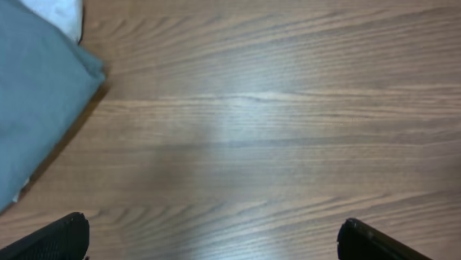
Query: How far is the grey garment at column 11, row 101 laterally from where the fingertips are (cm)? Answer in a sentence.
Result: Lining my fingers up with the grey garment at column 11, row 101 takes a sideways move of 25.9 centimeters to the left.
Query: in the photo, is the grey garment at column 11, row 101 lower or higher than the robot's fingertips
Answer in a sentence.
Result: The grey garment at column 11, row 101 is higher in the photo.
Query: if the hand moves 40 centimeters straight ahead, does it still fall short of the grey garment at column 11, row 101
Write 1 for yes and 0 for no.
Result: 0
